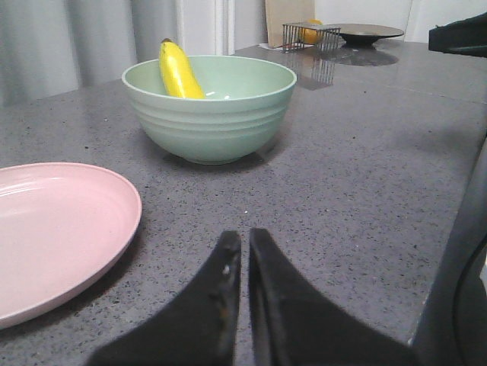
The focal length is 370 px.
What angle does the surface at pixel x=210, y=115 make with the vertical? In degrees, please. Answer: 12 deg
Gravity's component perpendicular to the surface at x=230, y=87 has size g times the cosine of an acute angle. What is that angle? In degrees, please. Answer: 73 deg
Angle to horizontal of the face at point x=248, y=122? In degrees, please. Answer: 77 deg
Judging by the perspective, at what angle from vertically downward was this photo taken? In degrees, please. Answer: 59 deg
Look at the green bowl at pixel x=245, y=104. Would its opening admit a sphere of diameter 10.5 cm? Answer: yes
